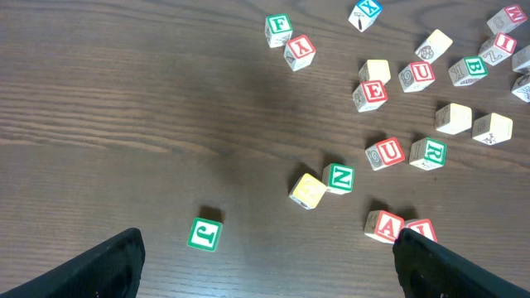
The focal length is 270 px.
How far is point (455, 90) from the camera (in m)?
0.400
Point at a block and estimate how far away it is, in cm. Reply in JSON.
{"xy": [493, 125], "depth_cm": 35.5}
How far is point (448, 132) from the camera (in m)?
0.373
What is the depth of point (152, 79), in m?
0.359
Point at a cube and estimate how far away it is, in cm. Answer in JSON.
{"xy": [436, 44], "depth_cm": 38.3}
